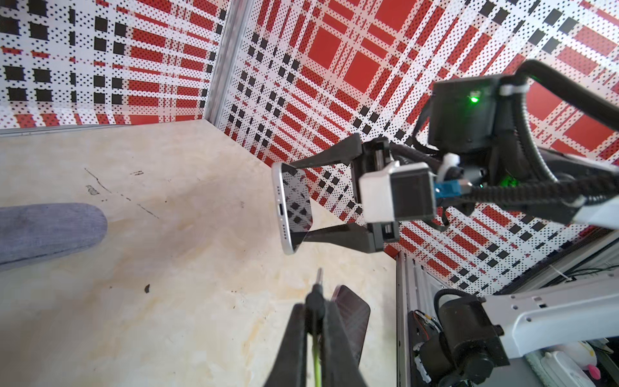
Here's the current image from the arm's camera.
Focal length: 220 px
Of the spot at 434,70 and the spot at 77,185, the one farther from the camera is the spot at 434,70.
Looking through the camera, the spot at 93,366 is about 21.0 cm away.
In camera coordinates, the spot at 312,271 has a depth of 43.5 cm.
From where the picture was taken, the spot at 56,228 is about 24.7 cm away.
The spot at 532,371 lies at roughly 53.6 cm from the camera.
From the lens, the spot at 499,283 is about 60.7 cm away.
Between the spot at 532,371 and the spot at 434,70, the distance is 72.8 cm.
